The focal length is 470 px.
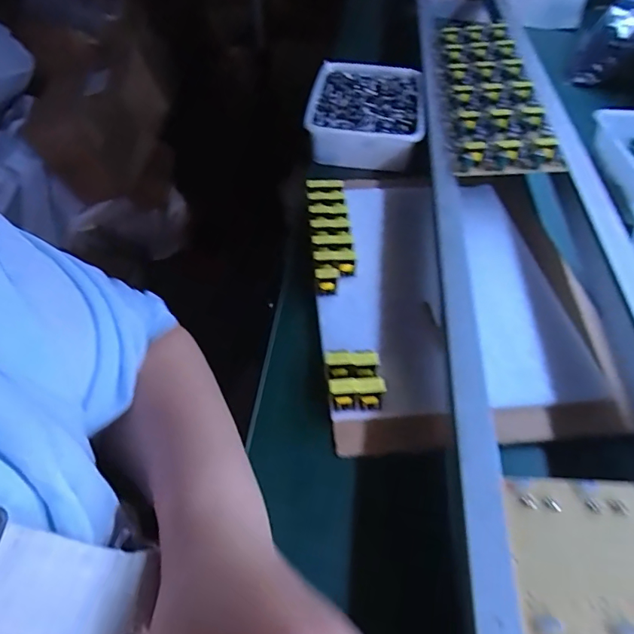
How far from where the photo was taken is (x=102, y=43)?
1480mm

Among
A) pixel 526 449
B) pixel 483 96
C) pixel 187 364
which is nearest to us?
pixel 187 364

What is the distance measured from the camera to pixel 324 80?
0.680m

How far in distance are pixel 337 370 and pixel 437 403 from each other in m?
0.082

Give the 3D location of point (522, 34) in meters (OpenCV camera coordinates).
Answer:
(0.436, -0.598, 0.991)

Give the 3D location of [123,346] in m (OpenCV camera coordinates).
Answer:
(-0.110, 0.017, 0.266)

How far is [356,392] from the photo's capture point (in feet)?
1.130

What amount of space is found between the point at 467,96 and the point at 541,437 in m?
0.431

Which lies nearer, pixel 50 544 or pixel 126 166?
pixel 50 544

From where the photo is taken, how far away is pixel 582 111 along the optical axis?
81.9cm

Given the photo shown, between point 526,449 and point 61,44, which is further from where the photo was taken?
point 61,44

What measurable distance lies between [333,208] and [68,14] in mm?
1443

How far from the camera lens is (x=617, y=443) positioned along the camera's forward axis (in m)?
0.343

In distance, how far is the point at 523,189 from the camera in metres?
0.490

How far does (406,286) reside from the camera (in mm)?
469

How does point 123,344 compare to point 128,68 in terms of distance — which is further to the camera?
point 128,68

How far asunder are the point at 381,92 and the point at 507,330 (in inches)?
16.10

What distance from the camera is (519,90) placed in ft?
1.865

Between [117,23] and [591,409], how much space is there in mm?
1691

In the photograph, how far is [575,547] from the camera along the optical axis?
0.247 metres

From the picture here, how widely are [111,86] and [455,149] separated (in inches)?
56.05

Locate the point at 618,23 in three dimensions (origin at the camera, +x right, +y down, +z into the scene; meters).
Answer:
(0.485, -0.472, 0.753)

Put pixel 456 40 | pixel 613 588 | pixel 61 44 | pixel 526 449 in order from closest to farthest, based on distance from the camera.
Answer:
1. pixel 613 588
2. pixel 526 449
3. pixel 456 40
4. pixel 61 44
